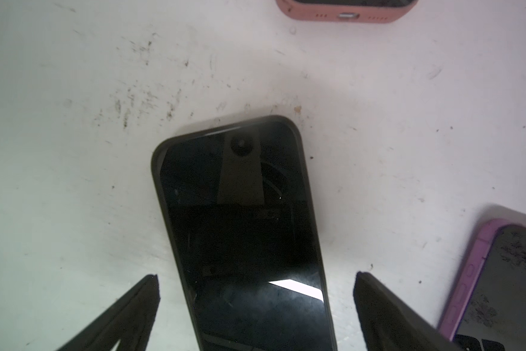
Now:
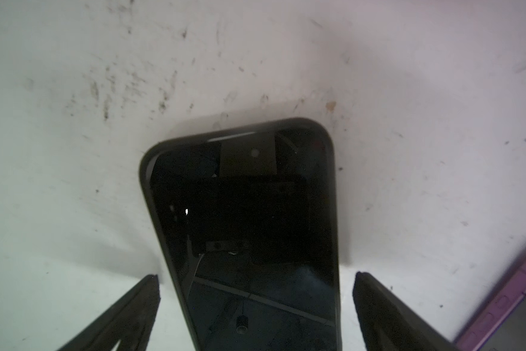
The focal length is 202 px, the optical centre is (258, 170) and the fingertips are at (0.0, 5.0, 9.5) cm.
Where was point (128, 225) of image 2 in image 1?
[138, 216]
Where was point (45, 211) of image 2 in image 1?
[66, 207]
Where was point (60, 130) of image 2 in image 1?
[87, 138]
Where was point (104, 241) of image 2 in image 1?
[115, 233]
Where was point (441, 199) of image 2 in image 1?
[397, 180]
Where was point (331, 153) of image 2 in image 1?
[300, 141]
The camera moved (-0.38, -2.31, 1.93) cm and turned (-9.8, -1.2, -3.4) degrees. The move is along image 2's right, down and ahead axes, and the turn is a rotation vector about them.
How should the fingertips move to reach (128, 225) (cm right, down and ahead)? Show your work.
Same point in image 1: (138, 216)
Lens distortion: small
Without the rotation = (138, 216) rotated by (9.8, 1.2, 3.4) degrees = (145, 174)
Disparity in y = 174 − 225 = -51 px
Pixels from centre = 174 − 170 = 4 px
Depth = (focal length × move down − pixels from centre × move ahead) ÷ disparity = (202 × (-2.31) − 4 × 1.93) ÷ (-51) = (-466.62 − 7.72) ÷ (-51) = -474.34 ÷ (-51) = 9.3 cm
Right of the camera = (x − centre x) × depth ÷ focal length = (128 − 258) × 9.3 ÷ 202 = -6.0 cm
Down from the camera = (y − centre y) × depth ÷ focal length = (225 − 170) × 9.3 ÷ 202 = 2.5 cm
Offset = (right, down, depth) − fingertips = (-6.0, 2.5, 9.3) − (0.0, 5.0, 9.5) = (-6.0, -2.5, -0.2) cm
Between the fingers? no
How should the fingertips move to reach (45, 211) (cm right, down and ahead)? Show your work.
Same point in image 1: (66, 207)
Lens distortion: small
Without the rotation = (66, 207) rotated by (9.8, 1.2, 3.4) degrees = (75, 161)
Disparity in y = 161 − 211 = -50 px
Pixels from centre = 161 − 170 = -9 px
Depth = (focal length × move down − pixels from centre × move ahead) ÷ disparity = (202 × (-2.31) − (-9) × 1.93) ÷ (-50) = (-466.62 − (-17.37)) ÷ (-50) = -449.25 ÷ (-50) = 9.0 cm
Right of the camera = (x − centre x) × depth ÷ focal length = (45 − 258) × 9.0 ÷ 202 = -9.5 cm
Down from the camera = (y − centre y) × depth ÷ focal length = (211 − 170) × 9.0 ÷ 202 = 1.8 cm
Offset = (right, down, depth) − fingertips = (-9.5, 1.8, 9.0) − (0.0, 5.0, 9.5) = (-9.5, -3.2, -0.5) cm
Between the fingers? no
